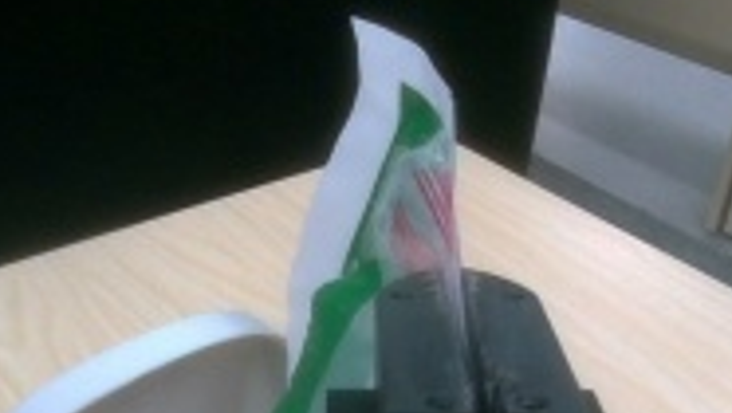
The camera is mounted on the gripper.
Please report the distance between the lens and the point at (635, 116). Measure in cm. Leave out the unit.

222.8

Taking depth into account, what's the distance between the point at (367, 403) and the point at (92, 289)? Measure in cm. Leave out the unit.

42.1

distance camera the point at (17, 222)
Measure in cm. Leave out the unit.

90.2

